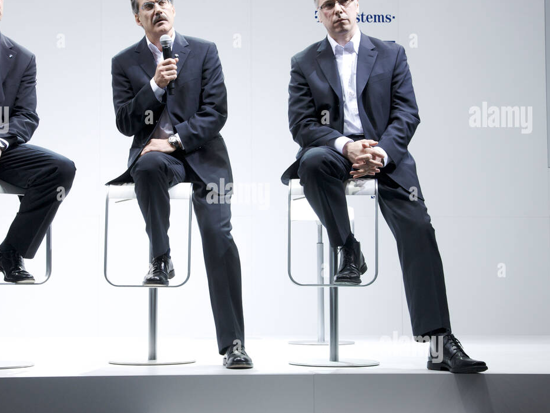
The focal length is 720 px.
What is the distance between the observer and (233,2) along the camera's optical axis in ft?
14.3

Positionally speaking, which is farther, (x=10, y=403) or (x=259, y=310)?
(x=259, y=310)

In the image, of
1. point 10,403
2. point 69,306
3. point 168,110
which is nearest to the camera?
point 10,403

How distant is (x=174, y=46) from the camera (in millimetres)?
2843

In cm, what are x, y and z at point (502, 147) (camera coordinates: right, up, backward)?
(138, 36, -448)

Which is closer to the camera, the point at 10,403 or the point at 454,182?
the point at 10,403

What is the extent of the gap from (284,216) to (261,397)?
213 cm

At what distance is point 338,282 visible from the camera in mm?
2508

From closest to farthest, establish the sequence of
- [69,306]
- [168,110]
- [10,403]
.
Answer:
[10,403] < [168,110] < [69,306]

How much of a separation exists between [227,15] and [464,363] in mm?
2748

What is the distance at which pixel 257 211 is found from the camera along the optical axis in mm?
4317

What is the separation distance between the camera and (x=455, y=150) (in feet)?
14.6

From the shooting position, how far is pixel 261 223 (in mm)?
4309

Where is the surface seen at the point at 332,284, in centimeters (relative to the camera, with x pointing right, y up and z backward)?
(20, -27, -250)

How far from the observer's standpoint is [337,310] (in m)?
2.64

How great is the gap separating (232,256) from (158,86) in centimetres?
69

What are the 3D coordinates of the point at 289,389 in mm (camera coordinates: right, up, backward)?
(46, -581, -2277)

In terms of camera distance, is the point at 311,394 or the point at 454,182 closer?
the point at 311,394

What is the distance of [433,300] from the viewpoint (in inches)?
98.6

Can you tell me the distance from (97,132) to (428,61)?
80.4 inches

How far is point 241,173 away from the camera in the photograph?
170 inches

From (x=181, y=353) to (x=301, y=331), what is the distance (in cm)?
138

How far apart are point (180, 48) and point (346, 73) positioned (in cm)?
66
